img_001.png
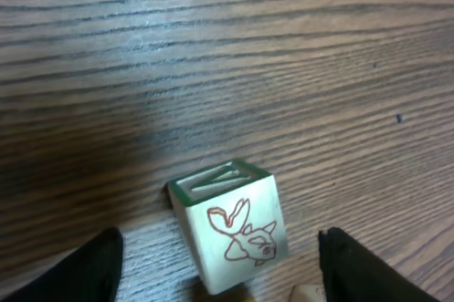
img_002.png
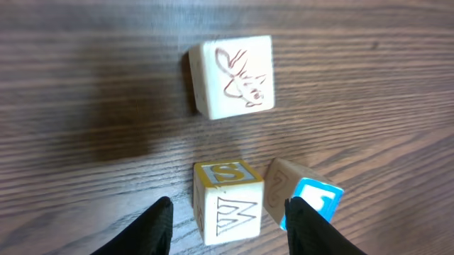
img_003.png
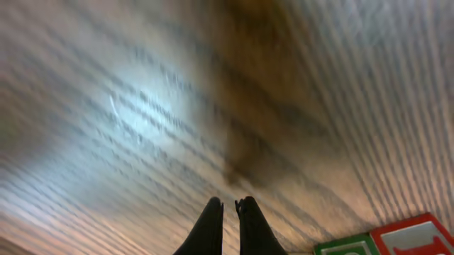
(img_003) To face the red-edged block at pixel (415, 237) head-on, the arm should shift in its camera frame down.
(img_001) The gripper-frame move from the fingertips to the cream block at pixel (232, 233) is 0.5 centimetres right, 0.7 centimetres up and 0.3 centimetres back.
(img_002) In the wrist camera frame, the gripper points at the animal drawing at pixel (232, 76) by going up.
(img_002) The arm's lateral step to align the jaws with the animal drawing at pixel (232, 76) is 0.3 centimetres right.
